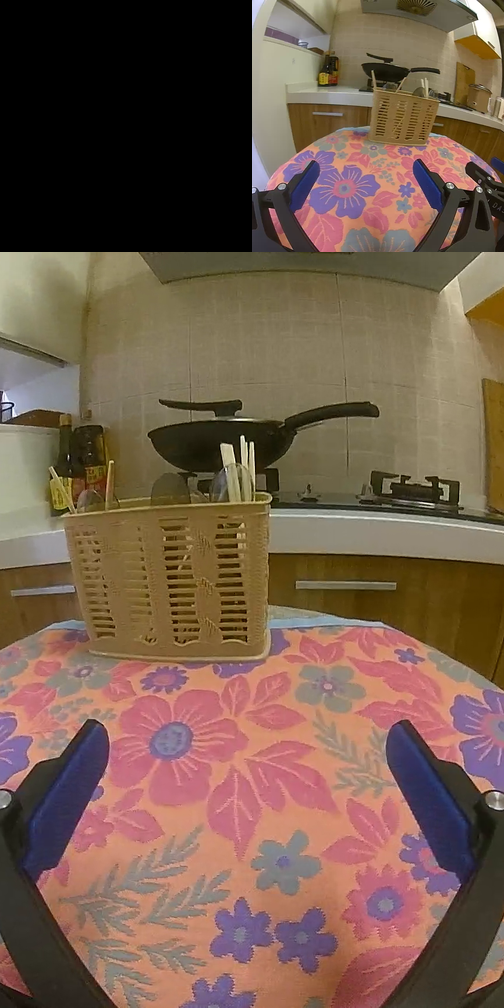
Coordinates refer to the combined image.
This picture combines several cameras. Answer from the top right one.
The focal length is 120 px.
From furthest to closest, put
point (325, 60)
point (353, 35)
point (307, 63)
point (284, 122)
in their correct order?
point (353, 35), point (325, 60), point (307, 63), point (284, 122)

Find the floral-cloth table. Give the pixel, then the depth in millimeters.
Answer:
(347, 186), 185 millimeters

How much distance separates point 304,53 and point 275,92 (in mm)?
330

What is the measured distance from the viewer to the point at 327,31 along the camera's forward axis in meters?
0.72

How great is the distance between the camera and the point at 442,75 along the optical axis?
99.6 centimetres

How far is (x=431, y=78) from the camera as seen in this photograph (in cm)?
100.5

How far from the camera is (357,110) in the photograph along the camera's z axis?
492mm

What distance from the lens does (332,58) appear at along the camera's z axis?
76.6 centimetres

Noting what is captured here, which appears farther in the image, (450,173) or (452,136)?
(452,136)

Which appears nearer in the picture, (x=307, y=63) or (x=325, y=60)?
(x=307, y=63)

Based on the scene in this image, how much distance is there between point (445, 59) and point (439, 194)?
1.30 m

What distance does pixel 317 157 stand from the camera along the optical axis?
0.777ft

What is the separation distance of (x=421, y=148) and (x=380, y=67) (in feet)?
1.59

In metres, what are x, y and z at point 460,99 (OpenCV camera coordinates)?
(0.896, -0.288, 1.034)

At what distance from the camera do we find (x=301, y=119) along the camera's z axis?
490 millimetres

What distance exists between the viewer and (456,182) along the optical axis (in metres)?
0.21

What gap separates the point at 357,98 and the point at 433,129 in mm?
386

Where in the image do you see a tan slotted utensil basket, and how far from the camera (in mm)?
(402,120), 315 mm

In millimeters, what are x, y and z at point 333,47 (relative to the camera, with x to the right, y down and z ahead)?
(-385, -719, 853)
